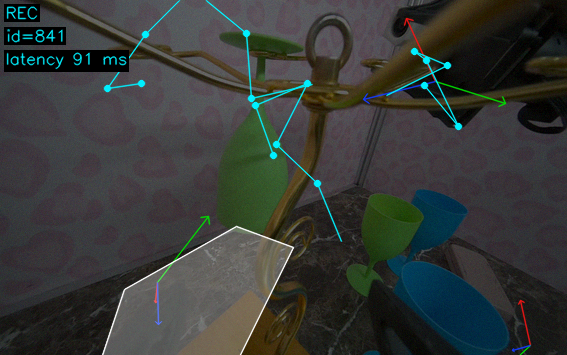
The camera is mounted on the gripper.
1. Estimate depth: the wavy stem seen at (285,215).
10.9 centimetres
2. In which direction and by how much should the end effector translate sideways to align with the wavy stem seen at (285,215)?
0.5 centimetres to the right
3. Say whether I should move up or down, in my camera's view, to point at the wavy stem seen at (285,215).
up
